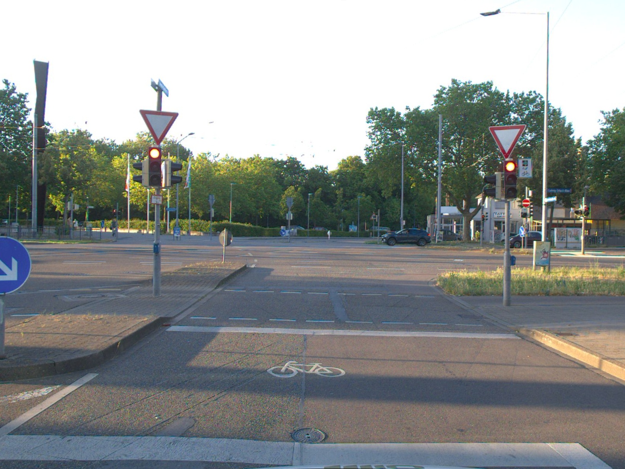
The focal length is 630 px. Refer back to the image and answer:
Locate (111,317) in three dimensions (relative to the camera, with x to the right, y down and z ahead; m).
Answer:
(-3.20, 1.26, 10.21)

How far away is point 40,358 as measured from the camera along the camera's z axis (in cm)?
689

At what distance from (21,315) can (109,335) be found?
12.2ft

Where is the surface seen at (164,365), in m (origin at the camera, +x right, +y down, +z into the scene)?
(-1.70, 1.43, 7.36)

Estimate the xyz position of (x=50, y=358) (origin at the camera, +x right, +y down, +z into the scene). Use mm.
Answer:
(-2832, 1282, 6986)

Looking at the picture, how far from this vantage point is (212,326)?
10320mm

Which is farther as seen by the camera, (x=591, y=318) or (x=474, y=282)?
(x=474, y=282)

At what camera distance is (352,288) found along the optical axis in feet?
55.8

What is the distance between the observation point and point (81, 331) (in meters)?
8.77

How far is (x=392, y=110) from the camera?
6858 centimetres

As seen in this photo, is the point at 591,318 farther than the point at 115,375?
Yes

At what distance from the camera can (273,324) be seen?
1066 centimetres

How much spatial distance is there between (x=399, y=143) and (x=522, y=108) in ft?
44.9

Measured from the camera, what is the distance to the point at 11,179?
2785 inches

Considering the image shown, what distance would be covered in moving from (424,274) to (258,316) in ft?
41.0

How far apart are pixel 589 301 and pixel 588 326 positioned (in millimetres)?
4799

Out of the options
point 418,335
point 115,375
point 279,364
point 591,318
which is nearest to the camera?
point 115,375

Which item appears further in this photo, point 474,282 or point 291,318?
point 474,282

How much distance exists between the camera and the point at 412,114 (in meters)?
66.8

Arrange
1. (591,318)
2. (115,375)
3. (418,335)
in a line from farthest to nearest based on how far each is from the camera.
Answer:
(591,318) → (418,335) → (115,375)

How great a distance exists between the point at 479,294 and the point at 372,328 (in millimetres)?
6529

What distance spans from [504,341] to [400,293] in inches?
273

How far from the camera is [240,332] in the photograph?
32.1 ft
